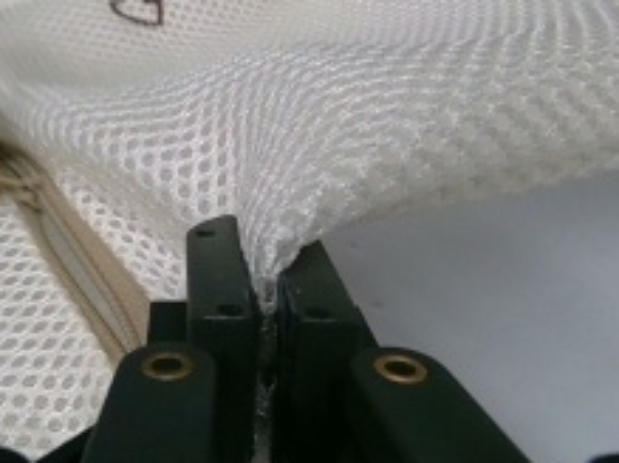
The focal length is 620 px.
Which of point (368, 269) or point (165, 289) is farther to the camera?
point (368, 269)

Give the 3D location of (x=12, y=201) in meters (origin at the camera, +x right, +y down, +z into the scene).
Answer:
(-0.068, -0.007, 0.133)

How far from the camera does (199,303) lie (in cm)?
8.0

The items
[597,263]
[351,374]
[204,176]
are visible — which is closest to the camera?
[351,374]

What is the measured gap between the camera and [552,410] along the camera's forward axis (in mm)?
178

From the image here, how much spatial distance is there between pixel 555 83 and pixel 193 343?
0.077 meters

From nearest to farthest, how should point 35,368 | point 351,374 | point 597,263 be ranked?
point 351,374, point 35,368, point 597,263

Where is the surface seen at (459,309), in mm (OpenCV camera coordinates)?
(43, 23, 193)

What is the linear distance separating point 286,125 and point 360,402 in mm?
63

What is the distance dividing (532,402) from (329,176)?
0.364ft

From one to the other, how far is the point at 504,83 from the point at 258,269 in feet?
0.172

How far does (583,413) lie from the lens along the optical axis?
0.178m

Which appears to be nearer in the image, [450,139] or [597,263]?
[450,139]

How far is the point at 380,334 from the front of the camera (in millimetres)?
189

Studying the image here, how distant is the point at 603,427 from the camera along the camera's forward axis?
0.176 metres

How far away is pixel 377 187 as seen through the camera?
0.103 meters

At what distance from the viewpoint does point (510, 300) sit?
0.636 ft

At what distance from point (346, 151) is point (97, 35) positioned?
0.148 meters

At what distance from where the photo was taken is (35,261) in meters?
0.118

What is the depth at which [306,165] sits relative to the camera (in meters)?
0.104

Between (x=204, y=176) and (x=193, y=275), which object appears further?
(x=204, y=176)

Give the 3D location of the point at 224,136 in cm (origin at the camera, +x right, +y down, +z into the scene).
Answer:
(-1.8, -2.0, 12.6)
